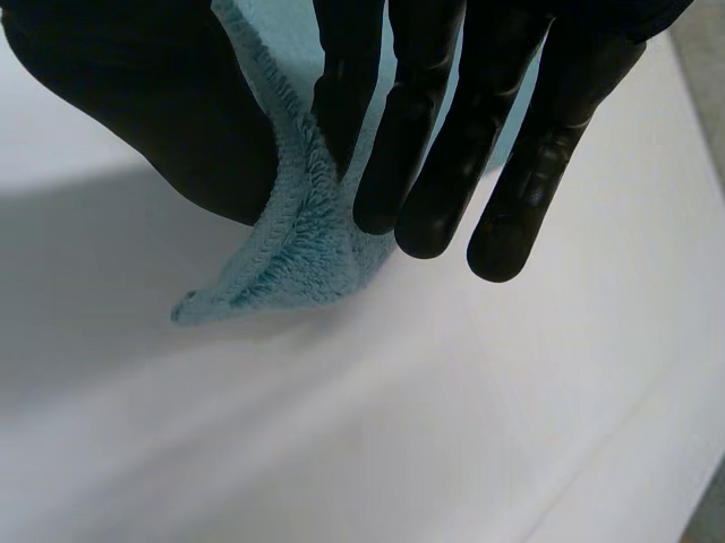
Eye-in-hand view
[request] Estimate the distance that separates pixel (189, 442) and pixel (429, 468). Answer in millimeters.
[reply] 138 mm or so.
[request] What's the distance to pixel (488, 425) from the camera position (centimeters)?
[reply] Its depth is about 28.5 cm.
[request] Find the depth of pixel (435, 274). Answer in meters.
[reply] That's 0.269 m.
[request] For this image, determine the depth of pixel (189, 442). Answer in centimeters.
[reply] 19.0 cm, roughly.
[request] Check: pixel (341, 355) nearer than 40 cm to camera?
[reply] yes
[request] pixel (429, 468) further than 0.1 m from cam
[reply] yes
